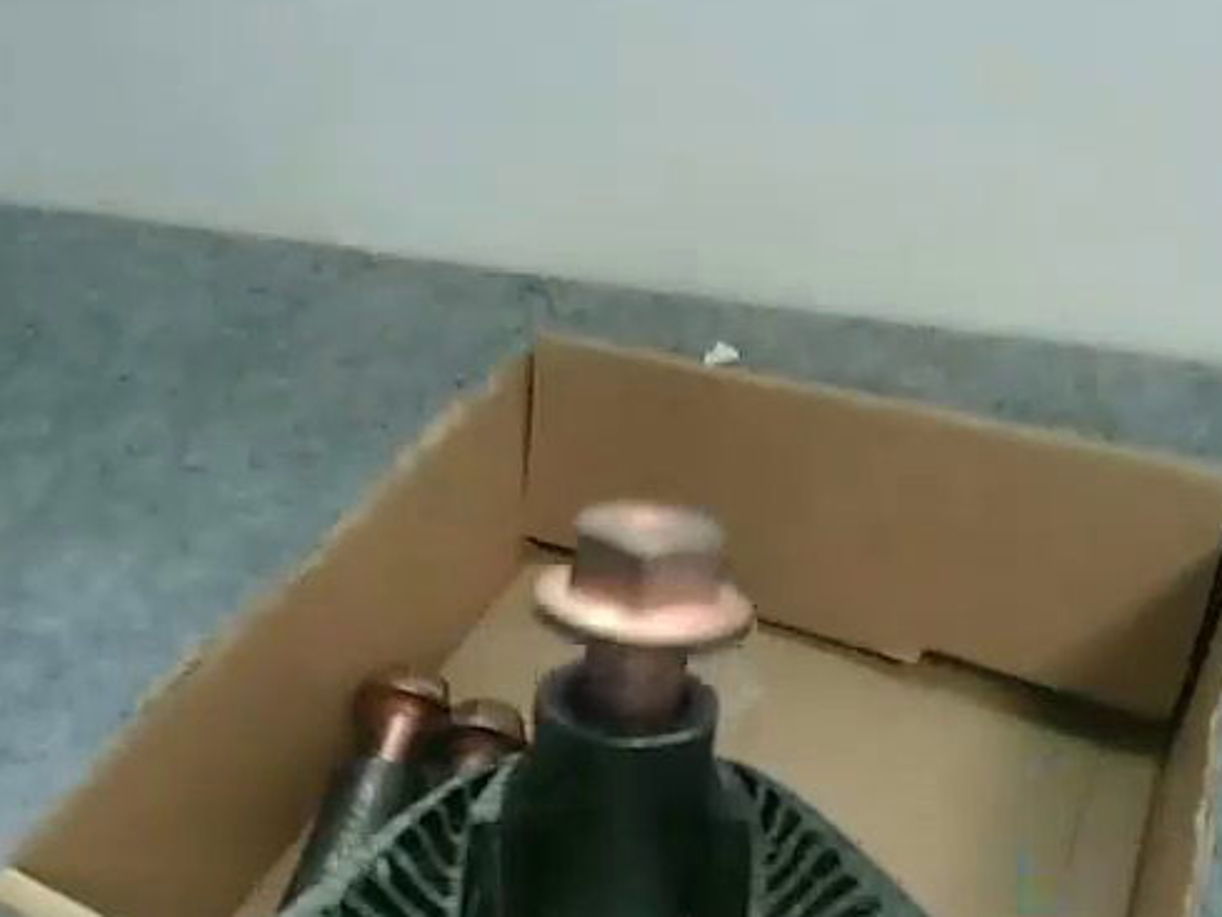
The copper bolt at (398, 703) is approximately 16 millimeters in width.
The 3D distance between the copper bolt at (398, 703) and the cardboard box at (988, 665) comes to 119 millimeters.
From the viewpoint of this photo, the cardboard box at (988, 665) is 230 millimeters away.
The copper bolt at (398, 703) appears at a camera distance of 221 millimeters.
